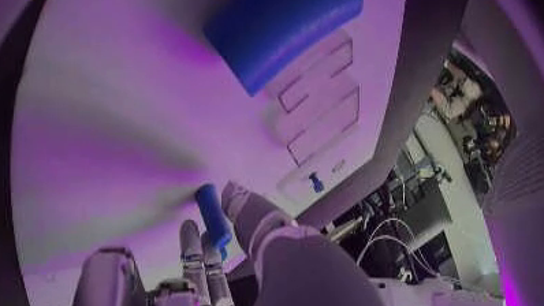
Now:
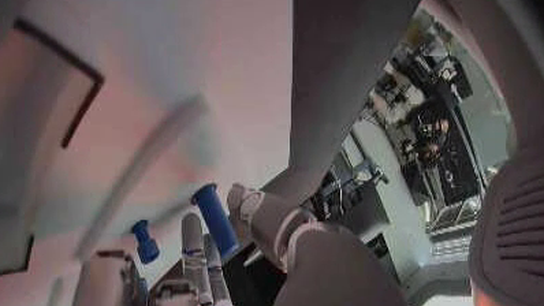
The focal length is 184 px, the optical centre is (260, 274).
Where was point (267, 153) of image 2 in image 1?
[364, 147]
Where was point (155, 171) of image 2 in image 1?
[329, 147]
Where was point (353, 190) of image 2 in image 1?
[415, 186]
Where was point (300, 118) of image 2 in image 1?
[383, 128]
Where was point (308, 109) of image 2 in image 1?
[387, 123]
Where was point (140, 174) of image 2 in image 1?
[326, 147]
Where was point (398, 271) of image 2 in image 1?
[460, 276]
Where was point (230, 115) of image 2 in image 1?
[358, 128]
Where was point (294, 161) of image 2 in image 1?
[375, 154]
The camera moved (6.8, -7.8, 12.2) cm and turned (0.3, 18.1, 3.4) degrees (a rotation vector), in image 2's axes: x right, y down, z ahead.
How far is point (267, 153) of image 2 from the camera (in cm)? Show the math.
In image 1: (364, 147)
Lens distortion: too large to triangulate
Estimated depth ~ 16.0 cm
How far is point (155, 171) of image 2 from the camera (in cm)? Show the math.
In image 1: (329, 147)
Lens distortion: too large to triangulate
Estimated depth ~ 8.3 cm
